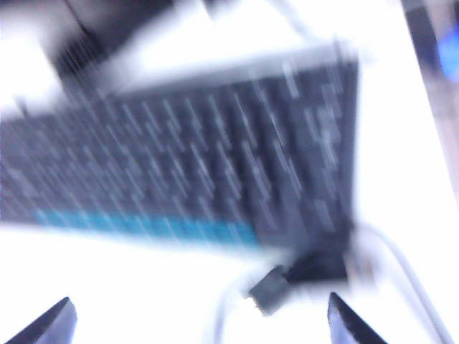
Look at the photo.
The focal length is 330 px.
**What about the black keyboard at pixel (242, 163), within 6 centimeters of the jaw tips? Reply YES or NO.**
NO

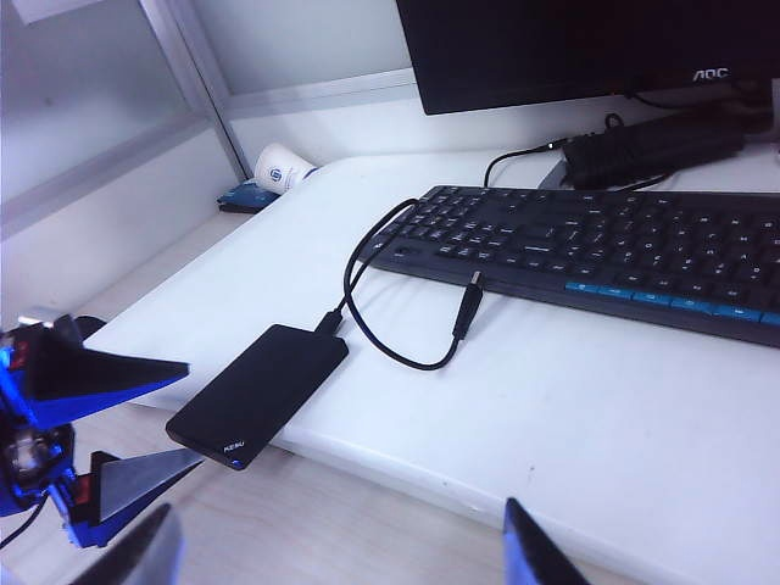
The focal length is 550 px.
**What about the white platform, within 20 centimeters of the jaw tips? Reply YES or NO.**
NO

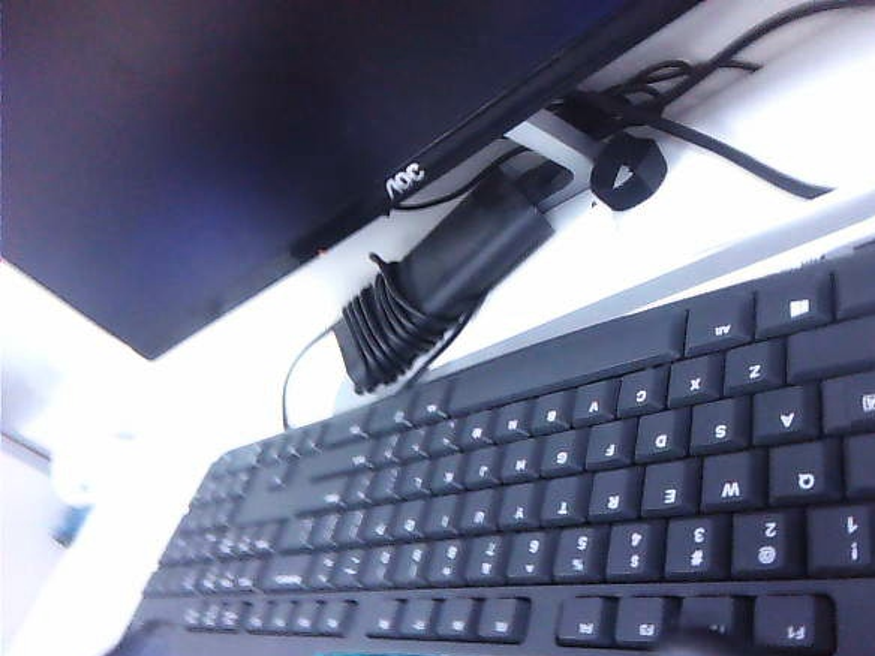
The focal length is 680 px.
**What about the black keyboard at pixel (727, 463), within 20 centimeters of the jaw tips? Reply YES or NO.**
YES

